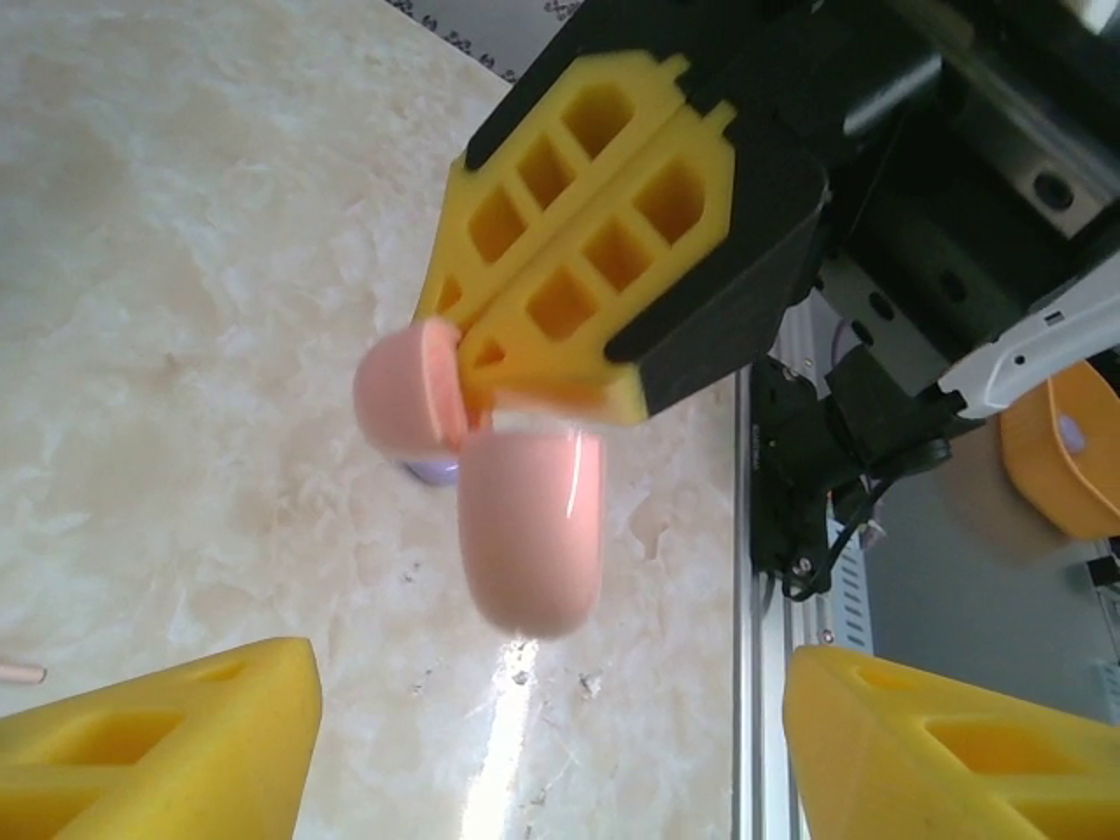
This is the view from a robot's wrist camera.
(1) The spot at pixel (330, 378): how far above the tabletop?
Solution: About 0.0 centimeters.
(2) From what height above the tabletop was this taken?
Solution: About 32.5 centimeters.
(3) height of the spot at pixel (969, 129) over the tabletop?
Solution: About 30.0 centimeters.
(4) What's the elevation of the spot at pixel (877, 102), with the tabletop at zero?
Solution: About 29.8 centimeters.
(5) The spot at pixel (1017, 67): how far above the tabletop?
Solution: About 30.9 centimeters.
